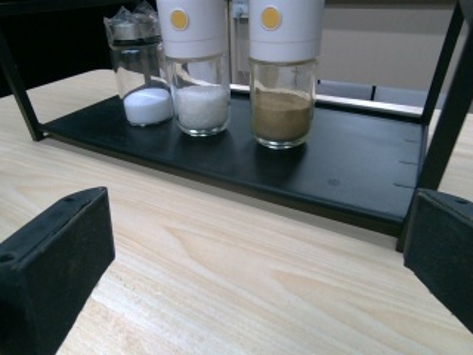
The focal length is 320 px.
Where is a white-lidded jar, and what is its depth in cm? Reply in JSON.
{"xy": [192, 22], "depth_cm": 26.9}
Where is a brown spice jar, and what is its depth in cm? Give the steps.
Location: (280, 110)
Edge pixels: (251, 113), (310, 120)
Span in the image = √((310 − 251)² + (120 − 113)²) = 59 px
Actual span ≈ 5.3 cm
Distance from the camera = focal length × actual span ÷ span in the image = 320 × 5.3 ÷ 59 = 28.7 cm
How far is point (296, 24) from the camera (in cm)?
23.9
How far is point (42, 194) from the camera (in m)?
0.28
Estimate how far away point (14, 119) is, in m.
0.43
